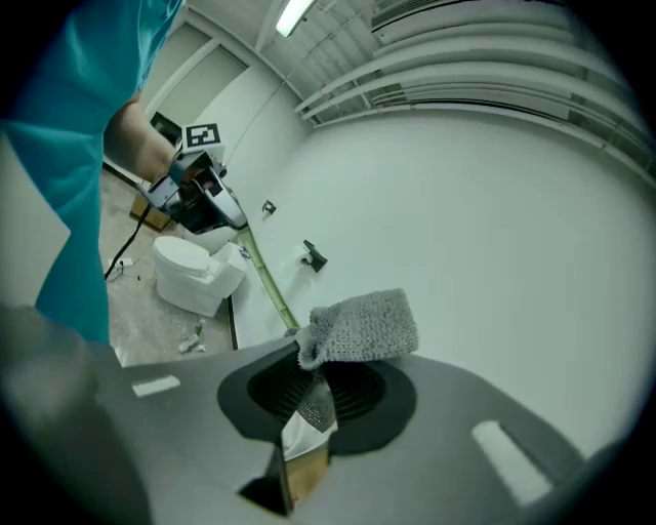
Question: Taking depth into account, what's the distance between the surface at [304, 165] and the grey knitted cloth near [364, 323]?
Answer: about 2.04 m

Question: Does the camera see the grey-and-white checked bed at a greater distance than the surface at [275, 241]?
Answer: I can't spot any grey-and-white checked bed.

